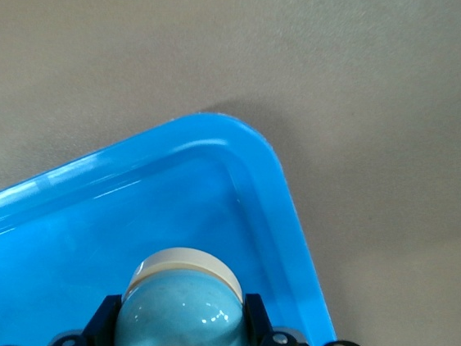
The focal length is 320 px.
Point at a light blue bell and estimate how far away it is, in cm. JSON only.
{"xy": [182, 318], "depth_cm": 12.3}
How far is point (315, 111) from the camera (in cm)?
16.7
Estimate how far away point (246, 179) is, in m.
0.177
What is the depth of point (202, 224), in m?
0.187
